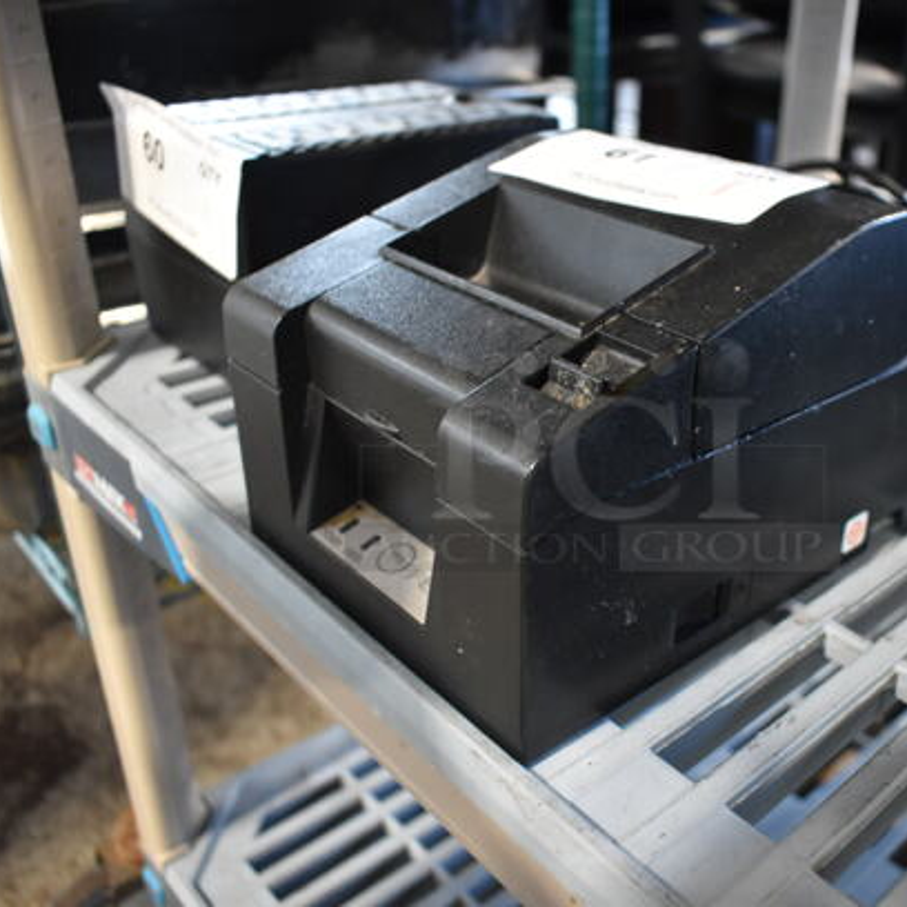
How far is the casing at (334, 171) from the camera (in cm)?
49.7
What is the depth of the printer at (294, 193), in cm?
49.7
